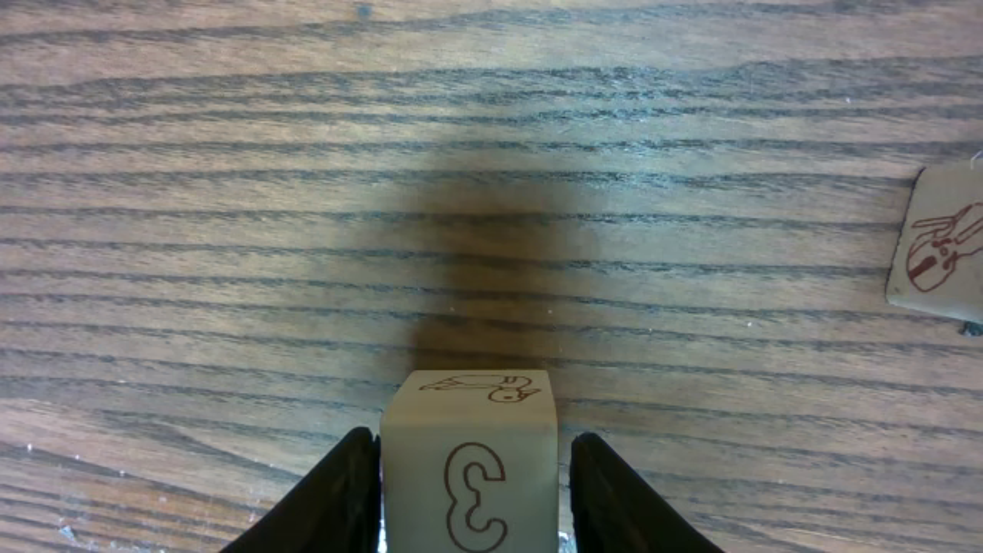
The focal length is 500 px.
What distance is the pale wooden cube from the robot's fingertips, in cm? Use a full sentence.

The gap from the gripper tips to the pale wooden cube is around 1.5 cm.

